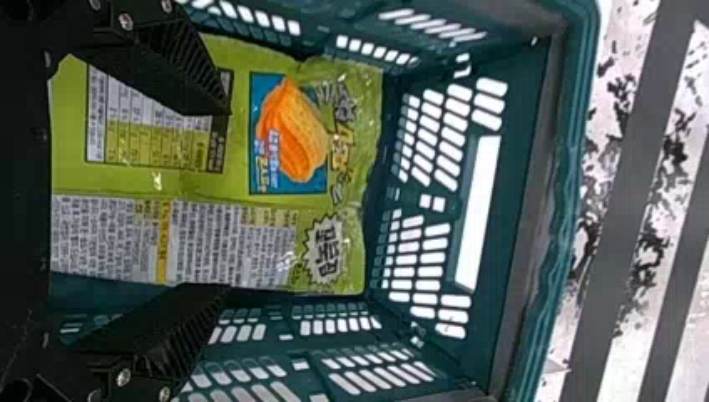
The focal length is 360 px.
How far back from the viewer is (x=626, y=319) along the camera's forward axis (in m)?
1.928

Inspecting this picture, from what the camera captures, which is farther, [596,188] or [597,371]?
[597,371]

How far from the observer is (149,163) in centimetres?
21.8

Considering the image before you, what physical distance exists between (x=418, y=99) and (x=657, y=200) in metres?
2.251

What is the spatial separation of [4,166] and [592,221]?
6.576 feet

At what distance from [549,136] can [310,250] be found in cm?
16.5

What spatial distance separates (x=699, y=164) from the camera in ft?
6.682

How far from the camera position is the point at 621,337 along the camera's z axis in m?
1.938

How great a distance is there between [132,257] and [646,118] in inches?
87.70

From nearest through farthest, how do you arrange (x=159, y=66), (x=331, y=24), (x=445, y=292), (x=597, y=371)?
(x=159, y=66)
(x=331, y=24)
(x=445, y=292)
(x=597, y=371)

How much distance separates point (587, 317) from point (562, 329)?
17.5cm

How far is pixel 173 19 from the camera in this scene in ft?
0.401

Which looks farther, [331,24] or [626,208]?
[626,208]

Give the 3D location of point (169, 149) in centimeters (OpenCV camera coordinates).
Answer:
(-11.3, -3.0, 22.1)

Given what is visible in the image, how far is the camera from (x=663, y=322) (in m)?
2.115

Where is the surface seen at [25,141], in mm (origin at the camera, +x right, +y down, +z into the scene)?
(-69, -12, 76)

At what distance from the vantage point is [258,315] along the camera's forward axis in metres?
0.275

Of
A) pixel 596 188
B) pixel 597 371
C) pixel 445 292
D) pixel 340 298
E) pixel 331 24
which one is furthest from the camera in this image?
pixel 597 371

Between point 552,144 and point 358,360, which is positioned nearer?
point 552,144

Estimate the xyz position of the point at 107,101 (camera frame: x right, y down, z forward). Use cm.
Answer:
(-14.2, -5.6, 20.7)

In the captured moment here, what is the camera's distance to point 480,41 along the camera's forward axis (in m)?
0.206

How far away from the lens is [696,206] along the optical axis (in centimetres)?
209.9

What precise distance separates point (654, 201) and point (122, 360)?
243.3 centimetres
